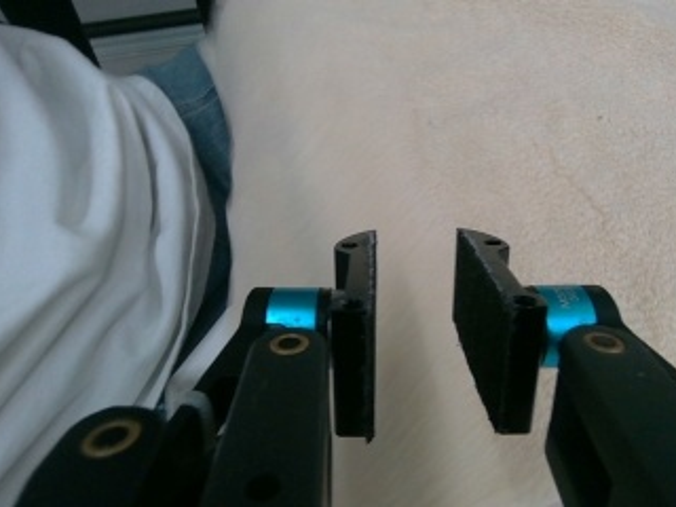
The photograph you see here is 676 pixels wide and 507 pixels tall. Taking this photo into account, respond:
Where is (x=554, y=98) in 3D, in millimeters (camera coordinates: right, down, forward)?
(107, -76, 218)

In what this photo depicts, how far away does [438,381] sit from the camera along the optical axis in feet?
0.51

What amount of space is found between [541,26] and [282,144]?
161 mm

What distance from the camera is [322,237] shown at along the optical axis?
0.623 ft

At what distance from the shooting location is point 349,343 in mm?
78

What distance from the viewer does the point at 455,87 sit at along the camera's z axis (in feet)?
0.75

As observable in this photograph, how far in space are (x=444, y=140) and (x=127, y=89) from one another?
224mm

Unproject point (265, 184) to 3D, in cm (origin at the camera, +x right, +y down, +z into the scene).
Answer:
(-3.2, -3.1, 21.0)

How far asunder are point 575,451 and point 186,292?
0.738 ft

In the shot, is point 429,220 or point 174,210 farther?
point 174,210

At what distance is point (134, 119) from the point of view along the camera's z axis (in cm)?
29.3

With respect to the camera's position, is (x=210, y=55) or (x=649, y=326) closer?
(x=649, y=326)

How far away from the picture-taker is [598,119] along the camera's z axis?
20.9cm

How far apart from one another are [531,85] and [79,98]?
25.4 centimetres

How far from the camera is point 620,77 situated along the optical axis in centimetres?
22.2

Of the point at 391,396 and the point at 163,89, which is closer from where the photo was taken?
the point at 391,396

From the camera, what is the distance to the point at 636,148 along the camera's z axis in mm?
198

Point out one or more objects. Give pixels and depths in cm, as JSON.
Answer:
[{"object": "towel", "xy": [607, 136], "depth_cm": 20.3}]
